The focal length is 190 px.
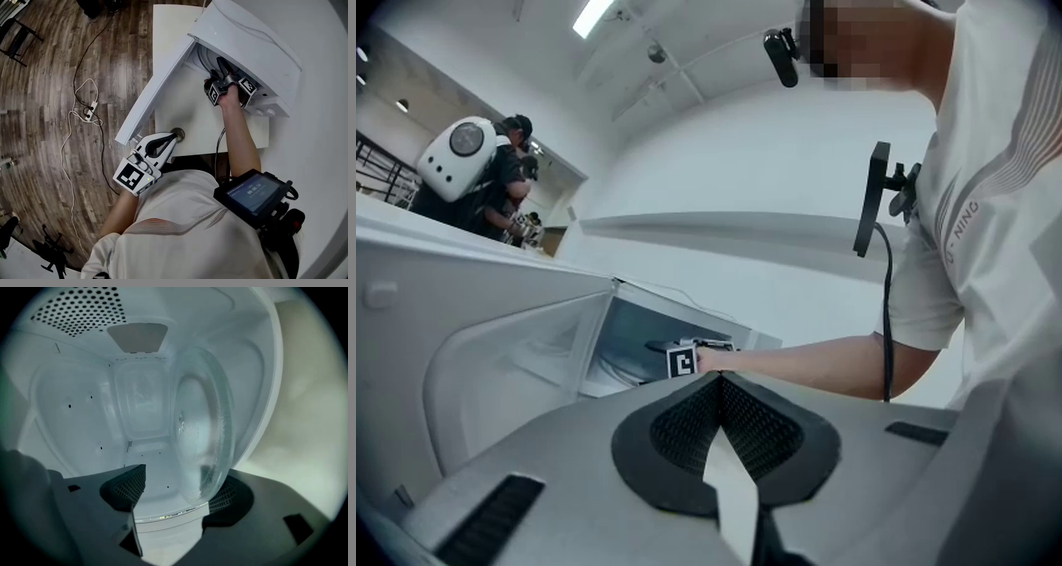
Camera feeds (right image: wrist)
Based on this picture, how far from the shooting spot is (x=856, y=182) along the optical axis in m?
0.553

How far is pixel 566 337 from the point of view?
0.665 feet

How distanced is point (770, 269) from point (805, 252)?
172mm

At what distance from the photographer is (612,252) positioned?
1.690 m

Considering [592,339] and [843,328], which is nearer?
[592,339]

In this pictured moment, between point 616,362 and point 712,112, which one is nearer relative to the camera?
point 616,362

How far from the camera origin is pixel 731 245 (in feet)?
3.192

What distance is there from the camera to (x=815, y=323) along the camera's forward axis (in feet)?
2.101

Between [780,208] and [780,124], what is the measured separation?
695mm

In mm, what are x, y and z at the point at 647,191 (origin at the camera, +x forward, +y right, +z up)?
(1381, -499, 725)

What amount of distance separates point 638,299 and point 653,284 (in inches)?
34.88

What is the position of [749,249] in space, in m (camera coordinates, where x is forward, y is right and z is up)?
(0.903, 0.199, 0.167)

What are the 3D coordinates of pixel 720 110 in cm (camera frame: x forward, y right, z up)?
(134.5, 7.7, 156.9)

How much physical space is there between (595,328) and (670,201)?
102.8cm

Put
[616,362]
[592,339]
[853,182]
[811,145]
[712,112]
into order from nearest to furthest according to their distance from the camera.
1. [592,339]
2. [616,362]
3. [853,182]
4. [811,145]
5. [712,112]

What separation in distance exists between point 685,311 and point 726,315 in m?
0.499

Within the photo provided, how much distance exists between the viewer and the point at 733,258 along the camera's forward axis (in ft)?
3.083

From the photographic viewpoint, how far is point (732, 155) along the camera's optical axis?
0.983 metres

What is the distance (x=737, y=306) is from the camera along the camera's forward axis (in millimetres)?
843

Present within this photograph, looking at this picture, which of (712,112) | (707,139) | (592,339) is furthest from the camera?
(712,112)

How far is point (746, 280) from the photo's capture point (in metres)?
0.861

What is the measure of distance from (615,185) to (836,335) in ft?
8.136

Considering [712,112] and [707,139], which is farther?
[712,112]
